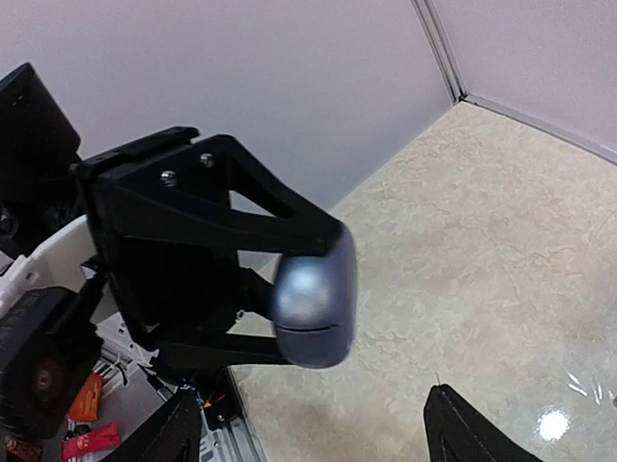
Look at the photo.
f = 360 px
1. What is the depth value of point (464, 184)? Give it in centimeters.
58.4 cm
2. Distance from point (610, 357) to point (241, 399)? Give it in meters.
0.539 m
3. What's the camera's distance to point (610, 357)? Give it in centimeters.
30.4 cm
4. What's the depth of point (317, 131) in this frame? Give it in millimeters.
686 mm
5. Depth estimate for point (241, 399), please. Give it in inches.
21.7 in
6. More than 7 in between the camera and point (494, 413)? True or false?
true
